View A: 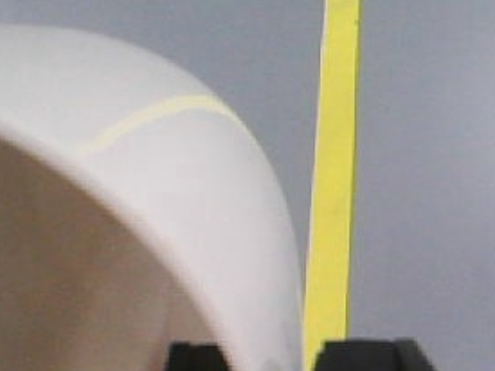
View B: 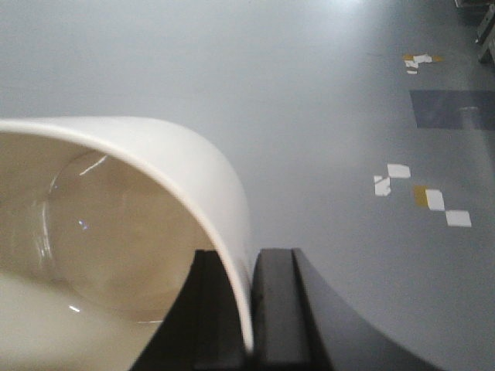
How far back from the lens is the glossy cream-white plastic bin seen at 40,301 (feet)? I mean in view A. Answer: Around 0.6 ft
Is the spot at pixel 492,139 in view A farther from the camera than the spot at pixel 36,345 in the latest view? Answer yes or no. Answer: Yes
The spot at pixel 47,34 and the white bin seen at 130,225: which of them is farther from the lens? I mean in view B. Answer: The spot at pixel 47,34
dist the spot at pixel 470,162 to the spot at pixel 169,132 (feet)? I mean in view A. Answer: Around 3.8 ft
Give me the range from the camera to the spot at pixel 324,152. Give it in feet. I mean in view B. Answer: Around 4.6 ft
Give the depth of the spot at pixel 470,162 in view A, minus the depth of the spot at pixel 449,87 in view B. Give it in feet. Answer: -0.9 ft
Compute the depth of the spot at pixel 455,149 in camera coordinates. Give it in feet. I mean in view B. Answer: Around 4.4 ft
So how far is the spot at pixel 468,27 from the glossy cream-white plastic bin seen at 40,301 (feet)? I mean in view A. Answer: Around 4.2 ft
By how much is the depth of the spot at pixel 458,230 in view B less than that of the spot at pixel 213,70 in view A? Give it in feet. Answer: 0.6 ft
